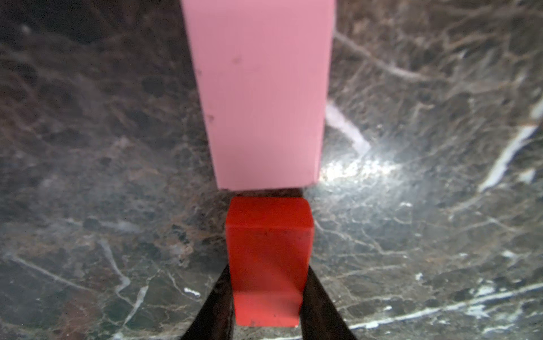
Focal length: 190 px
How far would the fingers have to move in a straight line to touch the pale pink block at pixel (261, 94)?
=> approx 8.3 centimeters
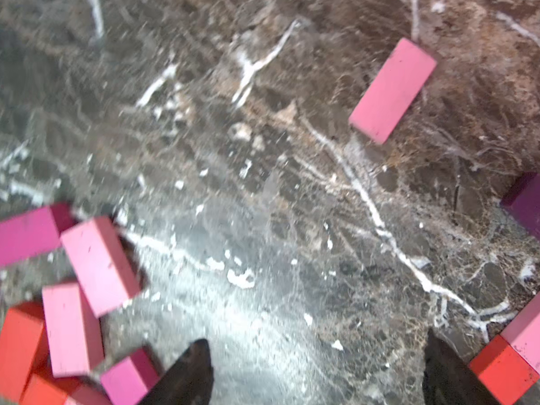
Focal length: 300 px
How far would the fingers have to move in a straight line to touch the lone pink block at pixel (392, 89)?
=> approx 15.9 centimeters
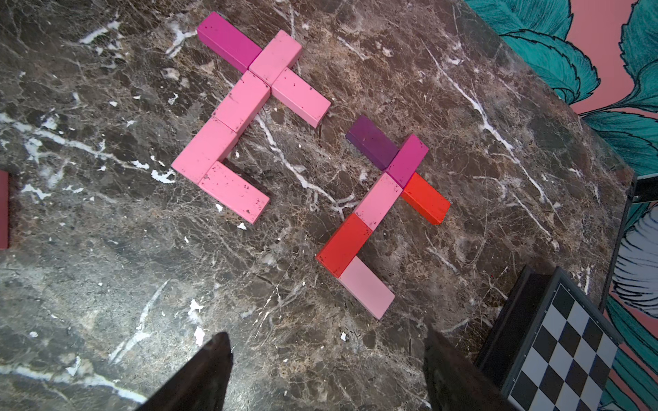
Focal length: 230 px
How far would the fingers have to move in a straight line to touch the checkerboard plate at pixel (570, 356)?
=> approx 34.9 centimeters
